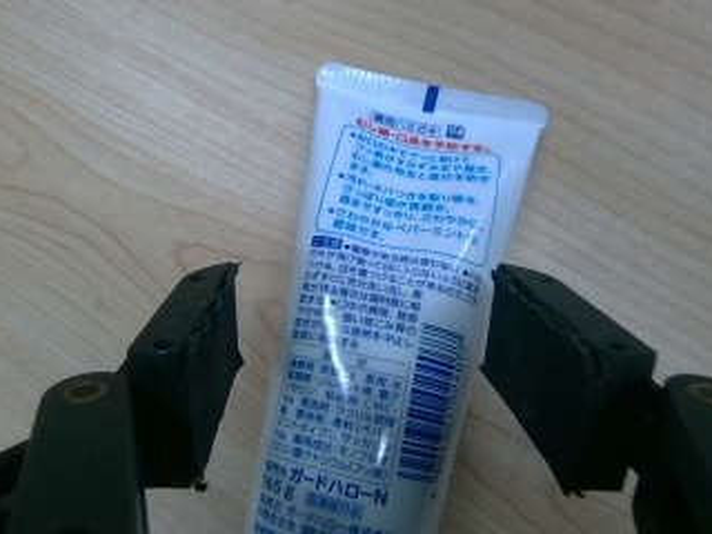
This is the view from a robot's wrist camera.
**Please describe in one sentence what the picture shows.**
A white tube printed with Japanese text in blue and red lies on a wood-grain surface between two black gripper jaws.

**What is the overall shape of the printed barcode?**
Rectangular.

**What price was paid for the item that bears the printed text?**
The photo cannot show this.

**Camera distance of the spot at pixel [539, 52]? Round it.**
0.14m

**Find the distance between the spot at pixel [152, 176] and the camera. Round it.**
0.13m

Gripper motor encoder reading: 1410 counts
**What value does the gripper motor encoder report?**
1410 counts.

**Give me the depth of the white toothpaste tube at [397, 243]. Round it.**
0.12m

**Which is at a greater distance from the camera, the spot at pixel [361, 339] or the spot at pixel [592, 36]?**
the spot at pixel [592, 36]

